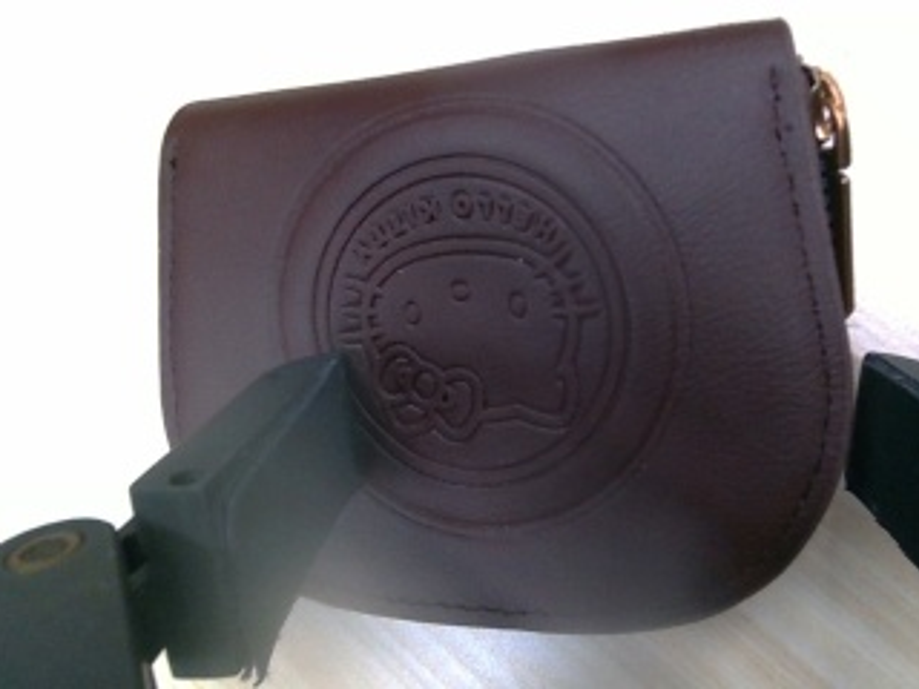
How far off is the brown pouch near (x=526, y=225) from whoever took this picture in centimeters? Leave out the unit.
8.8
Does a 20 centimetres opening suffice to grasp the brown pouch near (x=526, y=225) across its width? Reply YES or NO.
YES
